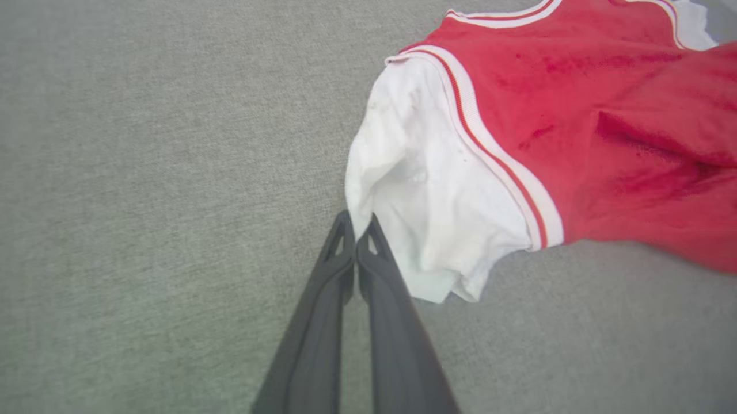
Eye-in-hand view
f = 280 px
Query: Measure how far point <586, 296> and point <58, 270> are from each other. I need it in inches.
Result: about 10.4 inches
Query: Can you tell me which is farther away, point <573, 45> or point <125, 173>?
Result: point <573, 45>
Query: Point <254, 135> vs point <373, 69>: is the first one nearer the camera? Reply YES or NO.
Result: YES
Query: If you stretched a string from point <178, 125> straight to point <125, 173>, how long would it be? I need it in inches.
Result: about 1.5 inches
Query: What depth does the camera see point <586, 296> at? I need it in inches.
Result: about 5.9 inches
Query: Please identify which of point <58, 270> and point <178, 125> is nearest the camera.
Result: point <58, 270>
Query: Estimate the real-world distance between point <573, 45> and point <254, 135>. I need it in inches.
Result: about 9.3 inches
